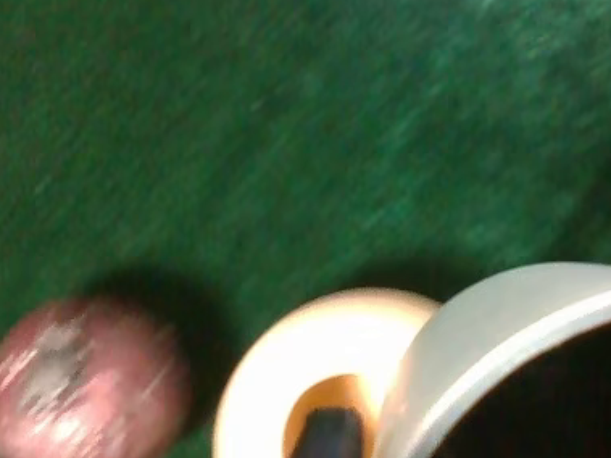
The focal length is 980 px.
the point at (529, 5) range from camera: 0.309 m
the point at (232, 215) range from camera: 0.320 m
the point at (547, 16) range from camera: 0.308 m
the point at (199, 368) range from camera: 0.322 m
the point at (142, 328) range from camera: 0.290 m
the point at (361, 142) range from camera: 0.315 m
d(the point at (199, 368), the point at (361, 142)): 0.091 m
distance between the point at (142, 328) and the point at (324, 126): 0.086 m
